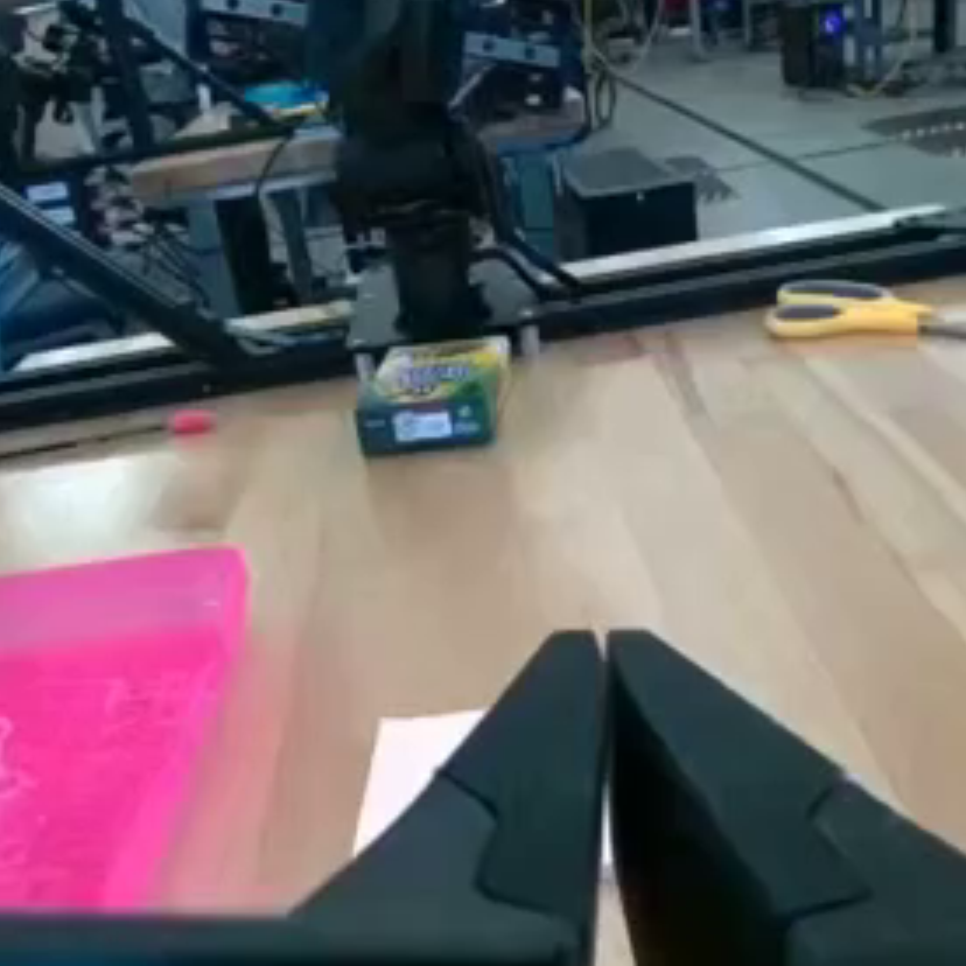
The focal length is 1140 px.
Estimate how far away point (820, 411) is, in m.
0.566
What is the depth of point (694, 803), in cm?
7.6
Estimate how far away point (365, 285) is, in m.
0.758
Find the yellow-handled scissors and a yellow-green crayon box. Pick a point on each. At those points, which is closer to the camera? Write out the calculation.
Yellow-handled scissors: at (827, 309), depth ≈ 67.8 cm
Yellow-green crayon box: at (432, 400), depth ≈ 59.5 cm
Compare the depths: 59.5 < 67.8
Answer: yellow-green crayon box
